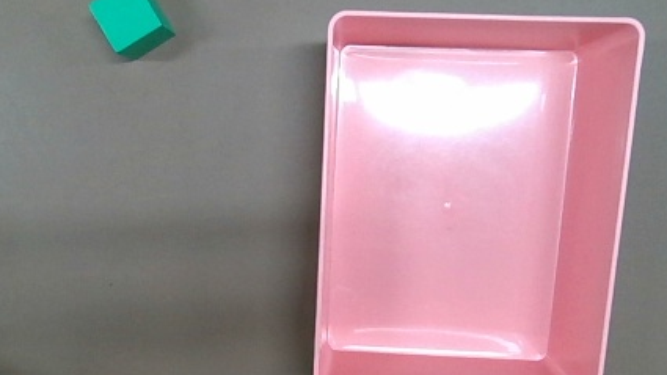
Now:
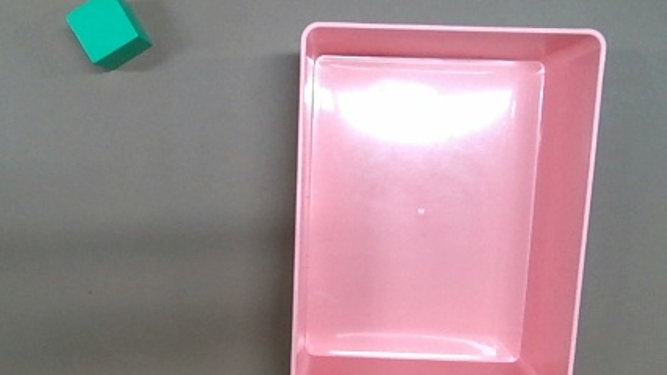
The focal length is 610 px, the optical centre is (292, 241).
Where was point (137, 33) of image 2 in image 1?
[160, 22]
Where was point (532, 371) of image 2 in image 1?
[560, 369]
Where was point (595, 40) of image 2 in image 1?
[633, 28]
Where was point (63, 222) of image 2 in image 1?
[85, 213]
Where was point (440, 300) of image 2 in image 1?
[465, 296]
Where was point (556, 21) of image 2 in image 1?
[590, 9]
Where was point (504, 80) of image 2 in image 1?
[535, 71]
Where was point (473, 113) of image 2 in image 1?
[502, 105]
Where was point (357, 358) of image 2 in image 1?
[380, 354]
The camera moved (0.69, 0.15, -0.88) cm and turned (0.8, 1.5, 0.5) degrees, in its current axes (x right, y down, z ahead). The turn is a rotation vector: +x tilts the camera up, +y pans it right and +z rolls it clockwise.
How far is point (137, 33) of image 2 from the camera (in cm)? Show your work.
Match in image 1: (160, 22)
Lens distortion: small
With the camera's turn undone = (160, 22) rotated by (-0.8, -1.5, -0.5) degrees = (142, 32)
Parallax in x = 142 - 137 = 5 px, too small to triangulate
Depth ≈ 53.6 cm
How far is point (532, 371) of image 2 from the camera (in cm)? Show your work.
Match in image 1: (560, 369)
Lens distortion: small
With the camera's turn undone = (560, 369) rotated by (-0.8, -1.5, -0.5) degrees = (543, 374)
Parallax in x = 543 - 532 = 11 px
Pixels from centre = 543 - 292 = 251 px
Depth = (focal length * move right - pixels from centre * move ahead) / parallax = (610 * 0.69 - 251 * (-0.88)) / 11 = (420.9 - (-220.88)) / 11 = 641.78 / 11 = 58.3 cm
